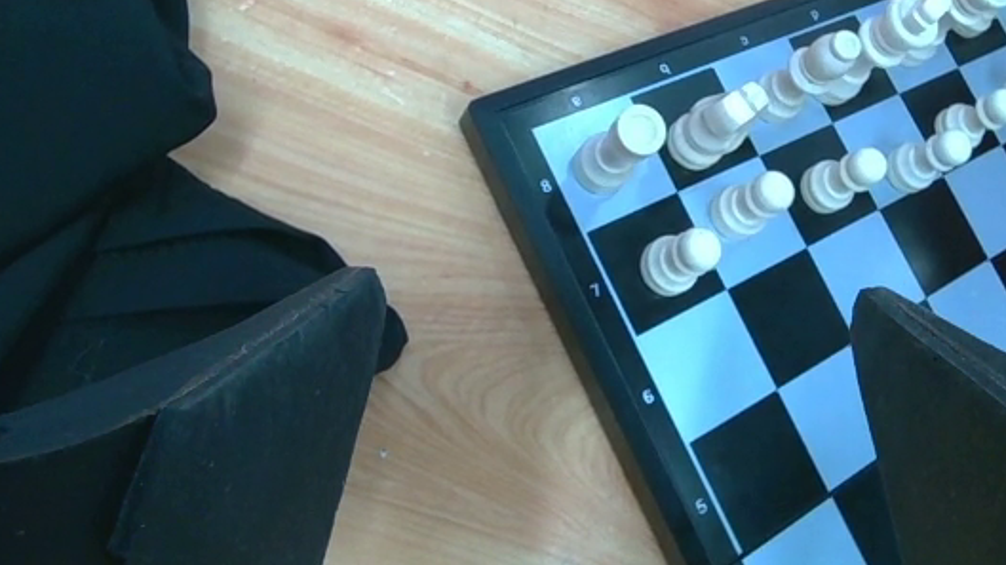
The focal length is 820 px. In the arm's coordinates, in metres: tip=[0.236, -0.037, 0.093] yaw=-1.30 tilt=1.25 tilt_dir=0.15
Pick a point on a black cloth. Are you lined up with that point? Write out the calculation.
Black cloth: pixel (23, 259)
Where the gripper would land if it went straight down: (510, 365)
Gap right in the picture ≈ -0.109 m
Gap up in the picture ≈ 0.008 m
Picture right, in the arm's axes = (cos(yaw), sin(yaw)) = (cos(-1.30), sin(-1.30)) = (0.267, -0.964)
Picture up, in the arm's axes = (-sin(yaw), cos(yaw)) = (0.964, 0.267)
Move = gap right * picture right + gap up * picture up = -0.109 * (0.267, -0.964) + 0.008 * (0.964, 0.267) = (-0.021, 0.107) m
New position = tip + move = (0.236, -0.037) + (-0.021, 0.107) = (0.215, 0.070) m
Length of the move = sqrt((-0.021)^2 + 0.107^2) = 0.109 m
Lined up (within 0.02 m)? 0.109 >= 0.02, so no
